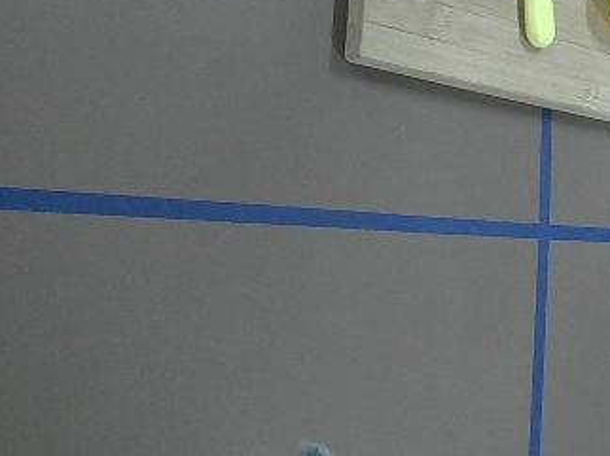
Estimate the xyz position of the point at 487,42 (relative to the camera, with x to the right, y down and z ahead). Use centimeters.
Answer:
(10.9, -11.2, 51.9)

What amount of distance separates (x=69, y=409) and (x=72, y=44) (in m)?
0.17

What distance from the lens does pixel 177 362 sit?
444mm

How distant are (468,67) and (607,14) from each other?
0.13 metres

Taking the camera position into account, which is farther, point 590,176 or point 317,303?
point 590,176

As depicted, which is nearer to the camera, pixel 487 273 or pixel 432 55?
pixel 432 55

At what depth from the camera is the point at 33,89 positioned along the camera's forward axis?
410 mm

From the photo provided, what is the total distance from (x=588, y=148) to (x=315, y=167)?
0.22 m

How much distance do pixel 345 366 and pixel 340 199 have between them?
93mm

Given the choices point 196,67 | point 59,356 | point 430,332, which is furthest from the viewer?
point 430,332

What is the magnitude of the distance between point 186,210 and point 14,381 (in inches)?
4.29

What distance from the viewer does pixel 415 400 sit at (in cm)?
51.5

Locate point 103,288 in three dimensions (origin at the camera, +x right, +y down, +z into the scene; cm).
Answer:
(-9.3, 2.8, 42.6)

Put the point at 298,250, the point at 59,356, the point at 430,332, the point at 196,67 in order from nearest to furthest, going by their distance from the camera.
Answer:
1. the point at 59,356
2. the point at 196,67
3. the point at 298,250
4. the point at 430,332

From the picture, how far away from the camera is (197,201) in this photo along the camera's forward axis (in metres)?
0.45

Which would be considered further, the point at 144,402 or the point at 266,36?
the point at 266,36

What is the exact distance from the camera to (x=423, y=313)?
517mm

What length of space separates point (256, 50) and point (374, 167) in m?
0.09

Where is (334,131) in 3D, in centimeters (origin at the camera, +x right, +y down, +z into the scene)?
(1.6, -5.3, 48.6)

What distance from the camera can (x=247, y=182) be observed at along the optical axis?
1.512 ft

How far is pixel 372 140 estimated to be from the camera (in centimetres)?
49.9

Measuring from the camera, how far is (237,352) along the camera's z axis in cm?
45.9

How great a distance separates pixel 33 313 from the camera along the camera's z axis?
1.350 feet
